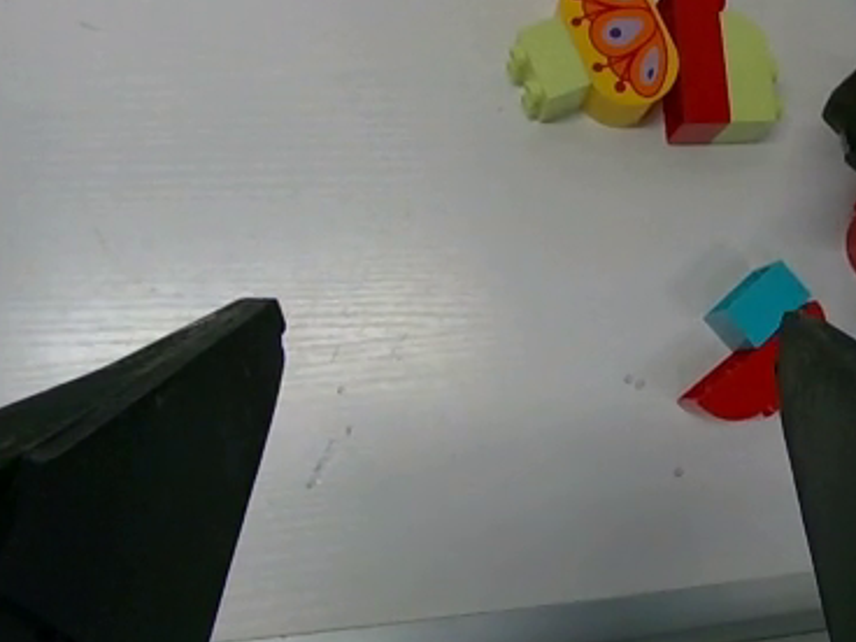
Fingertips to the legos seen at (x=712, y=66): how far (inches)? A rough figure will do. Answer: 10 inches
